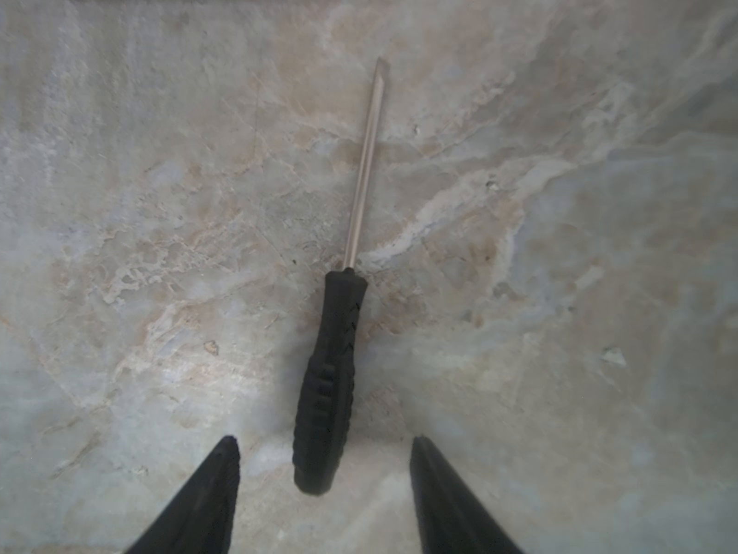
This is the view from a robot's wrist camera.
The z-distance from the camera to the bench at (x=97, y=239) is four inches.
The distance between the lens and the point at (x=277, y=505) is five inches.
From where the picture was taken, the screwdriver at (x=329, y=378) is about four inches away.
From where the picture was taken, the point at (x=507, y=316) is about five inches away.
